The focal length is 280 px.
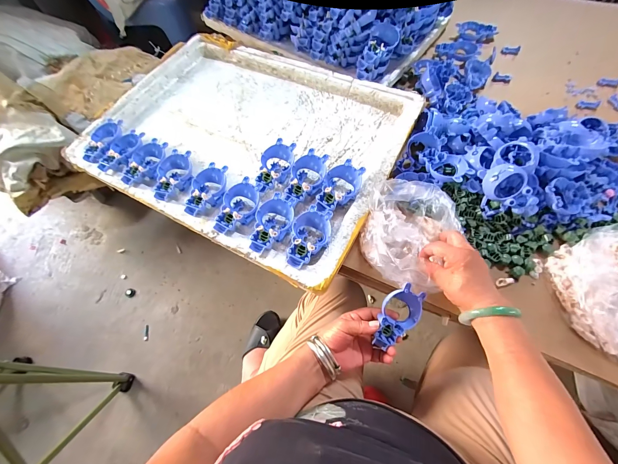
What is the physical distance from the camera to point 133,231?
103.6 cm

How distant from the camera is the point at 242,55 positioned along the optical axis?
67.6 cm

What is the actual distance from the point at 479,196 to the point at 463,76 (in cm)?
32.5

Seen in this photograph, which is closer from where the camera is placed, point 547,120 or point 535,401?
point 535,401

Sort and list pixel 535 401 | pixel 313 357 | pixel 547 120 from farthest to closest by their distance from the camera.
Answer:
pixel 547 120 → pixel 313 357 → pixel 535 401

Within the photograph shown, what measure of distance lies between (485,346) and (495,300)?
5.9 cm

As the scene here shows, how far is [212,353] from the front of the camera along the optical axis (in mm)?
846

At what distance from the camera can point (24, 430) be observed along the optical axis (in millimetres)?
776

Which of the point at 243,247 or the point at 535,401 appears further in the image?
the point at 243,247

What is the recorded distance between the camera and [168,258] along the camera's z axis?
38.81 inches

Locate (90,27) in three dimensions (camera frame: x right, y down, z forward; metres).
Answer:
(-1.005, -0.938, 1.295)

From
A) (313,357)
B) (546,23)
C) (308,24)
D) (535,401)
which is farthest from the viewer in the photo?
(546,23)

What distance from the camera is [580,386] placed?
0.725m

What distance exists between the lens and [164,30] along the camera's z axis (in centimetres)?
101.1

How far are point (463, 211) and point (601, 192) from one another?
0.786 ft

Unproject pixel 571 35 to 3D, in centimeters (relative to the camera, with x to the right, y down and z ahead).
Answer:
(65.3, -48.9, 70.3)

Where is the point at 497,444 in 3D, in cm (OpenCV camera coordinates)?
(24.3, 27.4, 36.5)

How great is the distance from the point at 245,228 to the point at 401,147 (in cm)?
31.4

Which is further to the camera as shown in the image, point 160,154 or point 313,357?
point 160,154

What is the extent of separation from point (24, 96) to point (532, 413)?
1215 mm

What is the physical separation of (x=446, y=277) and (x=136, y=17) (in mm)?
1257

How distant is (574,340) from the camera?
401mm

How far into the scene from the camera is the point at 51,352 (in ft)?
2.963
